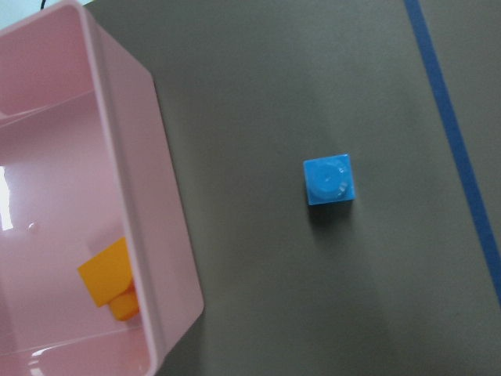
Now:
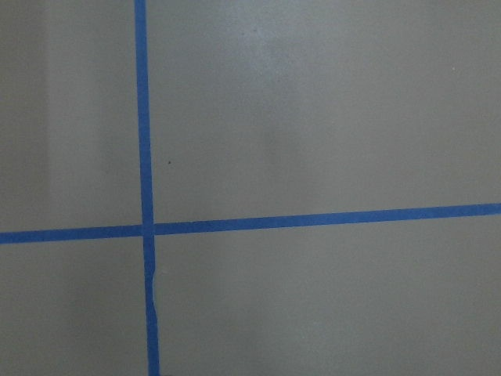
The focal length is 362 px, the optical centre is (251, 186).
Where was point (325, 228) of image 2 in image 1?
out of view
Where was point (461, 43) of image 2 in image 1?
out of view
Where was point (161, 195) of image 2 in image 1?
out of view
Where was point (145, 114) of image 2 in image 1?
[487, 238]
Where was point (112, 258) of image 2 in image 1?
out of view
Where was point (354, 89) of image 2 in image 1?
out of view
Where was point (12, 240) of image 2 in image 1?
out of view
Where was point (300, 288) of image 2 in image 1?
out of view
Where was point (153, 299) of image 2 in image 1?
out of view
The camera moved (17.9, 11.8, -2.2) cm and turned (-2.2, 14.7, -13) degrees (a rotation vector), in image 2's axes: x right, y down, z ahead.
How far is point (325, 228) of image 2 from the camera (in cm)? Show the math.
Match in image 1: out of view, so can't triangulate
Depth ≈ 31.8 cm
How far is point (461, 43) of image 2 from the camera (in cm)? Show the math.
Match in image 1: out of view, so can't triangulate
Depth ≈ 32.6 cm
